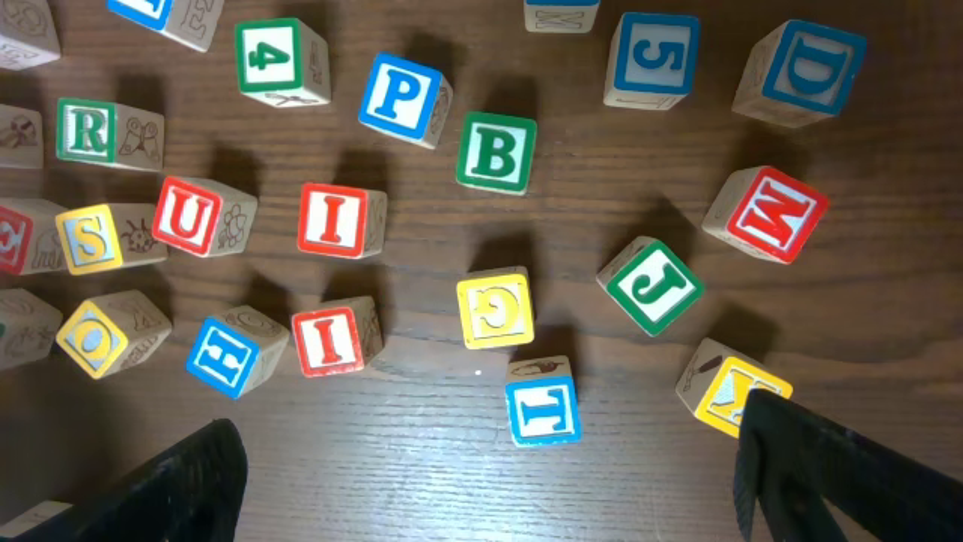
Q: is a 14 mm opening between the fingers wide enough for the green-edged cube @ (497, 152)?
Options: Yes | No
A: No
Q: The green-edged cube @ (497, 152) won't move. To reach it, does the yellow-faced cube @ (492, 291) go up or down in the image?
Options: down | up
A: up
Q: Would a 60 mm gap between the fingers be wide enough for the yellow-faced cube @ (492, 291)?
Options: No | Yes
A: Yes
